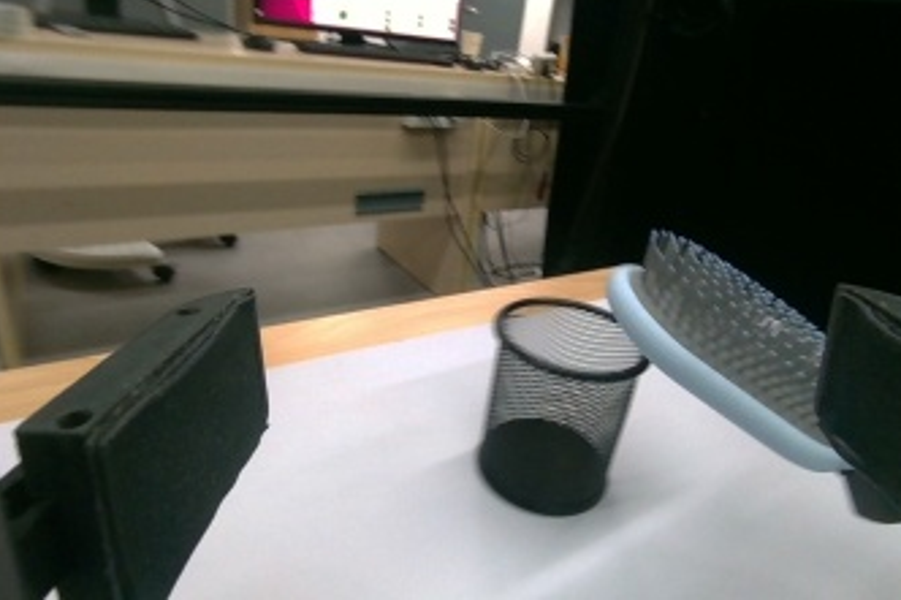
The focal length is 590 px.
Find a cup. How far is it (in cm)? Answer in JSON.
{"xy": [533, 435], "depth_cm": 31.8}
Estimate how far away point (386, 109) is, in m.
1.18
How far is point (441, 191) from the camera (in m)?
1.71
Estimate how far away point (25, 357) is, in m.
1.42
